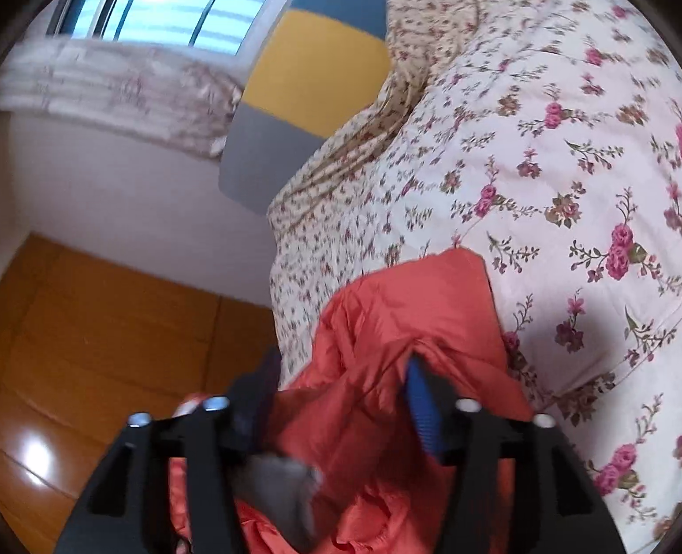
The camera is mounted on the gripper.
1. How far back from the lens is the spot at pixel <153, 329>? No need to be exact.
136cm or so.
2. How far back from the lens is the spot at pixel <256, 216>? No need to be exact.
137cm or so.
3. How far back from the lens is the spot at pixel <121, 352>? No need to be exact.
115cm or so.
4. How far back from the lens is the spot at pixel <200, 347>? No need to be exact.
147cm or so.
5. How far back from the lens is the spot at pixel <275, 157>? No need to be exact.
83cm or so.
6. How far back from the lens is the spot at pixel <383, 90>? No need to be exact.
57cm or so.
